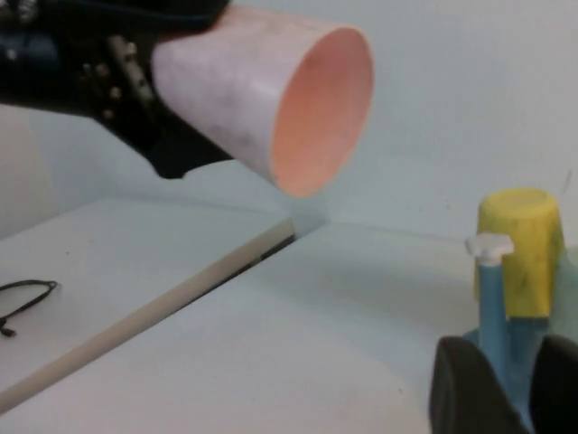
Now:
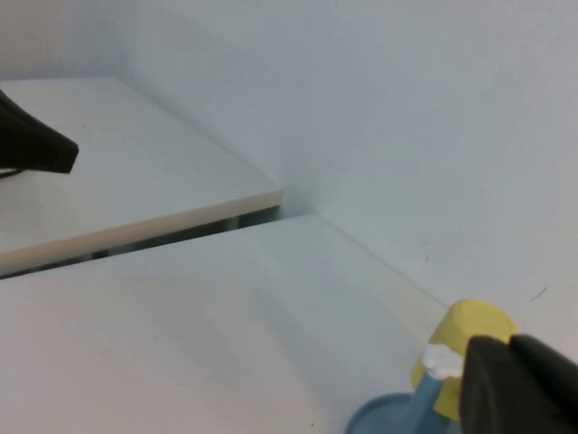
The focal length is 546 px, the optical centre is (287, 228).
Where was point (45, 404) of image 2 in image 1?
out of view
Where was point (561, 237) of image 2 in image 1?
out of view
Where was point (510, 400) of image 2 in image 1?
on the gripper
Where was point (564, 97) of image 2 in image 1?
out of view
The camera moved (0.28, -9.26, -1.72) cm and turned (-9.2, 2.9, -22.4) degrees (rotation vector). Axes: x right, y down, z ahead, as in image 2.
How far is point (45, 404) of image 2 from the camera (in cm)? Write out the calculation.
In image 1: out of view, so can't triangulate
Depth ≈ 45.1 cm
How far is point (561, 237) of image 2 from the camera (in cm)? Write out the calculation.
In image 1: out of view, so can't triangulate
Depth ≈ 57.6 cm
